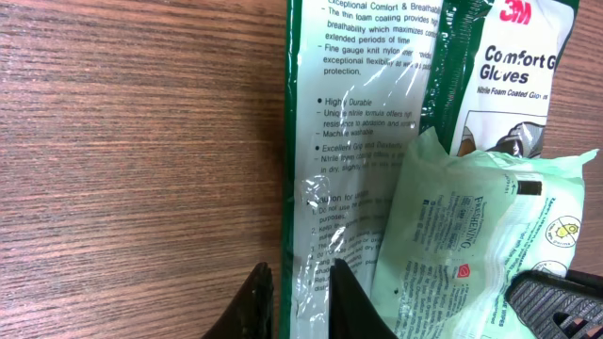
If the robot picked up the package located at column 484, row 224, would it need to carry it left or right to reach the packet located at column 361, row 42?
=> left
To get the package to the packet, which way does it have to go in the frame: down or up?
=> up
